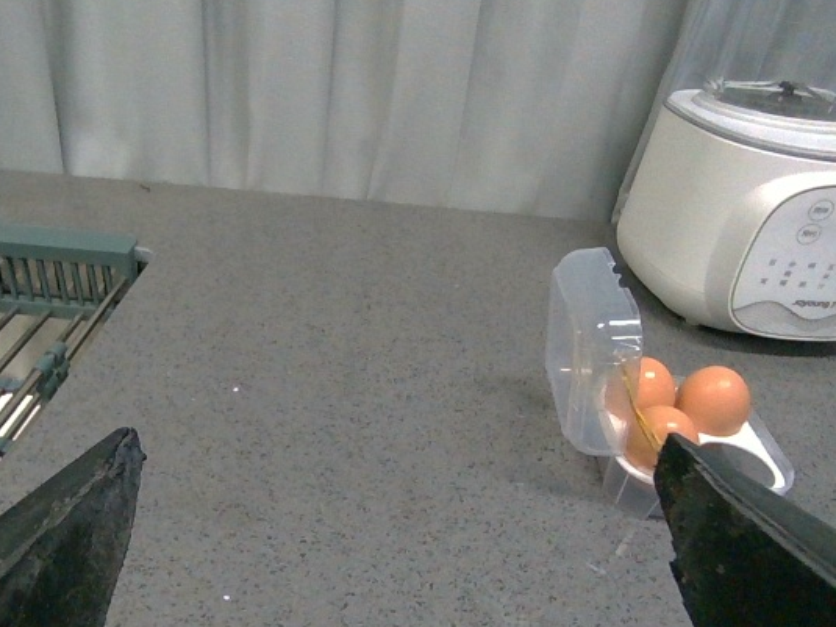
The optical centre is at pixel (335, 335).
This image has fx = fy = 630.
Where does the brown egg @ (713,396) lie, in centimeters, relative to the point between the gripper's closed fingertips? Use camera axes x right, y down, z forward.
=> (22.2, 1.8, 27.9)
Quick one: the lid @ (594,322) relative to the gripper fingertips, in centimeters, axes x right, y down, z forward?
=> (12.0, -2.5, 21.1)
